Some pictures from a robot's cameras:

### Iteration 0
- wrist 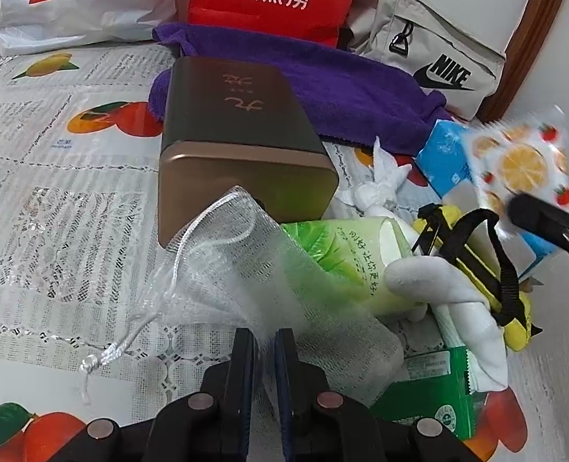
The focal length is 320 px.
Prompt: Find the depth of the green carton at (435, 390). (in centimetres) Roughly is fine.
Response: 14 centimetres, roughly.

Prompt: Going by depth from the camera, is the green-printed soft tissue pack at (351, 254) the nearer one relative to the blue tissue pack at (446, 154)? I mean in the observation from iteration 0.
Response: Yep.


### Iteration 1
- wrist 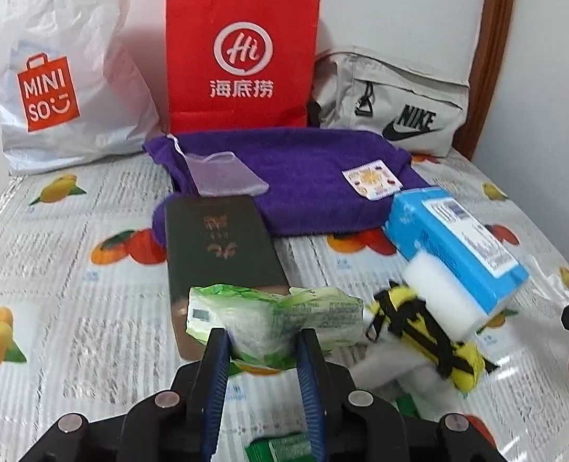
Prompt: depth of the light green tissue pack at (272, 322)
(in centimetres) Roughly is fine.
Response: I'd say 11 centimetres.


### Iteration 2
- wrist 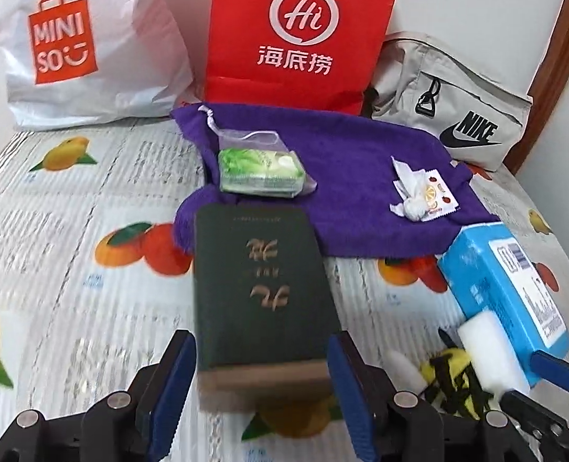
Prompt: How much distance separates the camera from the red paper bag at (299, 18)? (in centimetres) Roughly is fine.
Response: Somewhere near 34 centimetres.

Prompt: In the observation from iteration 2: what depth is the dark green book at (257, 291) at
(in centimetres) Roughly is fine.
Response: Around 17 centimetres.

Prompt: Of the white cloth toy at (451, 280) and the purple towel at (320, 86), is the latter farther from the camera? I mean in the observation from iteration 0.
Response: Yep.

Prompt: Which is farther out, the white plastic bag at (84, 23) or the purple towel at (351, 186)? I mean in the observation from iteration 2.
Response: The purple towel.

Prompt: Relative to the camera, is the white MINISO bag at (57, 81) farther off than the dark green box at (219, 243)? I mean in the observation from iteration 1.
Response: Yep.

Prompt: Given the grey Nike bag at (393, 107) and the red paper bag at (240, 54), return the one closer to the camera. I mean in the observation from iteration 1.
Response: It's the red paper bag.

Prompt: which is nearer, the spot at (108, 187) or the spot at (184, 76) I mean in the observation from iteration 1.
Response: The spot at (108, 187) is closest.

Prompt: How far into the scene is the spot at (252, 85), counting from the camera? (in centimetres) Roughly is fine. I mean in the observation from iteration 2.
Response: Somewhere near 41 centimetres.

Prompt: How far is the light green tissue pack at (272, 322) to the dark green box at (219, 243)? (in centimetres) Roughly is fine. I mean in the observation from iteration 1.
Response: Straight line: 13 centimetres.

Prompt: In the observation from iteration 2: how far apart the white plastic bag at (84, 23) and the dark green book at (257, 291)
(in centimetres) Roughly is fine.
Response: approx 31 centimetres

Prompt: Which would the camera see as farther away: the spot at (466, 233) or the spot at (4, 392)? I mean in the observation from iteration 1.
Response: The more distant is the spot at (466, 233).

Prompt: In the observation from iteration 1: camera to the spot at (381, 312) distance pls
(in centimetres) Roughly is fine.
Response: It's roughly 23 centimetres from the lens.

